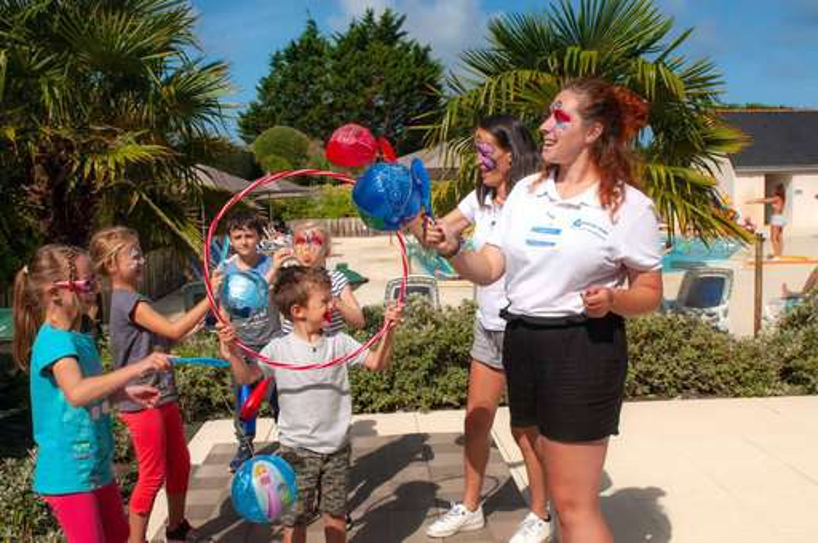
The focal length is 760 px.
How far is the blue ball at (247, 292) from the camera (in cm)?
296.5
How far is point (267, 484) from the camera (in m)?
2.816
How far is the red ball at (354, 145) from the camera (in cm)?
303.3
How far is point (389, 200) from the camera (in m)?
2.479
